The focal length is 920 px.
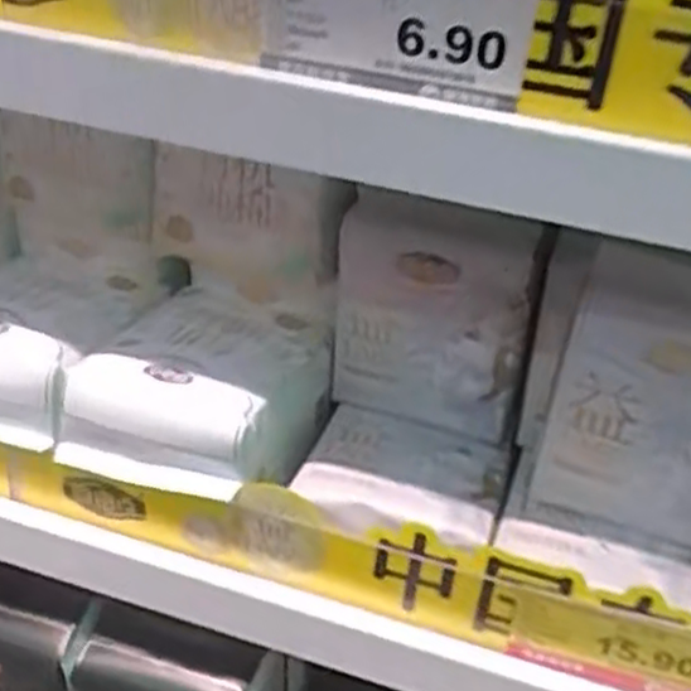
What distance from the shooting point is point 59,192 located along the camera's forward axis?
0.490 metres

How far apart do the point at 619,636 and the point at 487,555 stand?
6.2 cm

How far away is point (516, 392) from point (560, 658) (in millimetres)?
124

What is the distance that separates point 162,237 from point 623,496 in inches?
10.00

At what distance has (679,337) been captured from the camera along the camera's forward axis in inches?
14.22

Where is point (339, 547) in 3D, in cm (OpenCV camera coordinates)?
(-0.2, 8.8, 40.0)

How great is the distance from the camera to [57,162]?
0.473 m

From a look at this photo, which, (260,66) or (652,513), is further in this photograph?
(652,513)

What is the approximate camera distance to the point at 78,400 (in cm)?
41.3

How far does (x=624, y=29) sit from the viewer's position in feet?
0.915

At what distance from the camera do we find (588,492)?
400 millimetres

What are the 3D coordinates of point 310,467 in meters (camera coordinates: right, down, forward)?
(-0.016, 0.056, 0.421)

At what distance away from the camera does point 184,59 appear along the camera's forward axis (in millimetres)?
317

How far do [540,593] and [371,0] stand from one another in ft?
0.781

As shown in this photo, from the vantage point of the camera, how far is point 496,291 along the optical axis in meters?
0.414

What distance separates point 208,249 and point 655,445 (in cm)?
23.4

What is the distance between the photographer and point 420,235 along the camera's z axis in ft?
1.339

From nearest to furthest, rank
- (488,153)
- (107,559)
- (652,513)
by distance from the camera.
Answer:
(488,153), (652,513), (107,559)

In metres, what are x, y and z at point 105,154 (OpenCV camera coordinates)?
(-0.120, -0.096, 0.464)

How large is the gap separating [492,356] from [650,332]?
0.283ft

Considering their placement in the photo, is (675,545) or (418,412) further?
(418,412)

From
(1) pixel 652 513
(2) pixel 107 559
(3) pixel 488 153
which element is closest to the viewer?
(3) pixel 488 153
